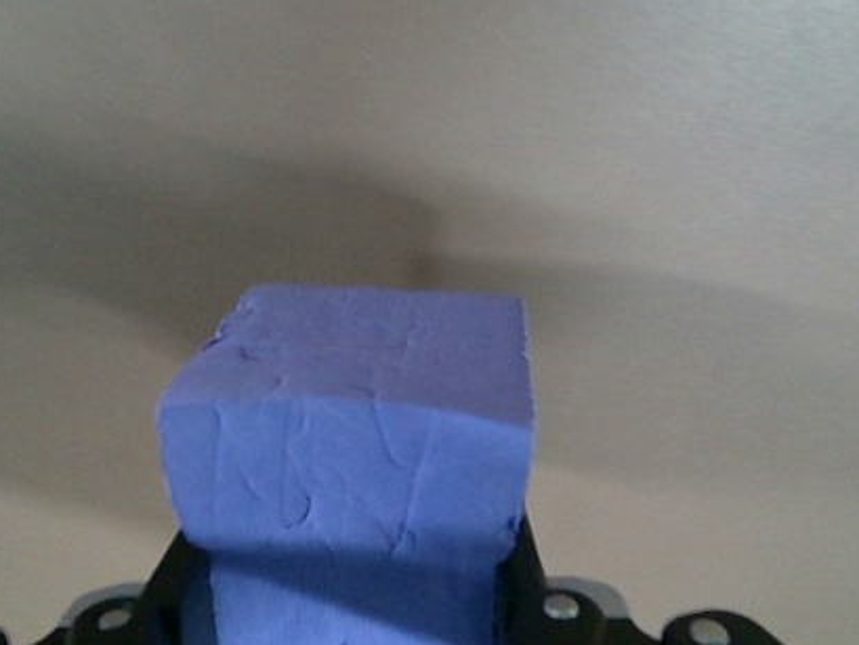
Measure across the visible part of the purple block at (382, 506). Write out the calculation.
Real size ~ 5.4 cm
Opposite edges: (170, 493), (520, 515)
Size in the image = sqrt((520 - 170)**2 + (515 - 493)**2) = 351 px
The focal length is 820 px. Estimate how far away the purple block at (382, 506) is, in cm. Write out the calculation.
Depth = focal length * real size / size in the image = 820 * 5.4 / 351 = 12.6 cm
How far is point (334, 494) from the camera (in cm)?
12.4
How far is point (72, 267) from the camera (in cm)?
23.7
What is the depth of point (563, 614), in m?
0.113
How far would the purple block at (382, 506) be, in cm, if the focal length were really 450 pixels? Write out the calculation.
Depth = focal length * real size / size in the image = 450 * 5.4 / 351 = 6.9 cm
